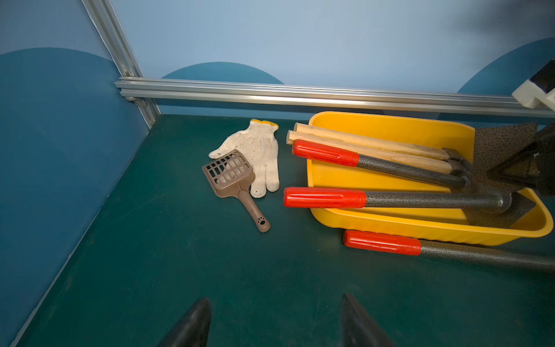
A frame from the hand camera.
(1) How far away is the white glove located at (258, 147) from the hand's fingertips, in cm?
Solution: 36.7
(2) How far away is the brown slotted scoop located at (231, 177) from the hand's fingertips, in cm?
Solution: 29.0
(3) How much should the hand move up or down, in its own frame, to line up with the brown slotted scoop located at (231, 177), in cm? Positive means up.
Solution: -5.8
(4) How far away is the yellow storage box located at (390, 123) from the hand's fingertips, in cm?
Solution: 44.0
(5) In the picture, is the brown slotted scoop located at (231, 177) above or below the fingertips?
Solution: above
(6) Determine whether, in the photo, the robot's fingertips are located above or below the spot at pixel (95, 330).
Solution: above
